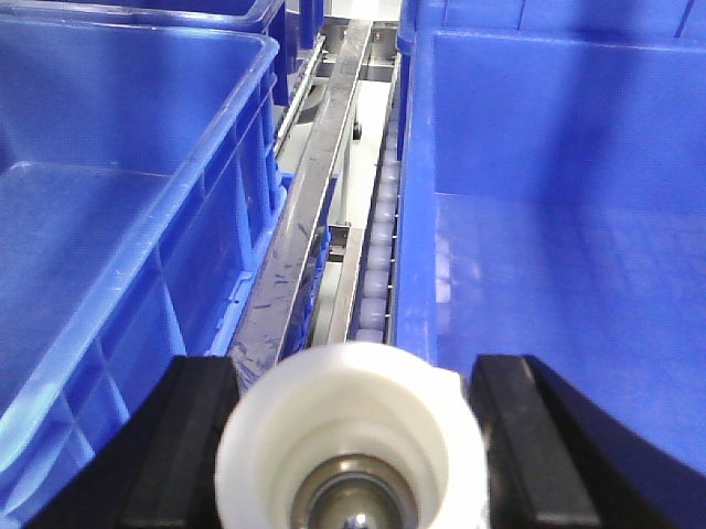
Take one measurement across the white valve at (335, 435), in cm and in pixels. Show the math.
Actual size ≈ 4.3 cm
Endpoints: (222, 435), (481, 435)
Size in pixels = 481 − 222 = 259 px
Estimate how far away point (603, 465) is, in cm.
7.4
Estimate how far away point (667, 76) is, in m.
0.446
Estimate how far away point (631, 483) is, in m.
0.068
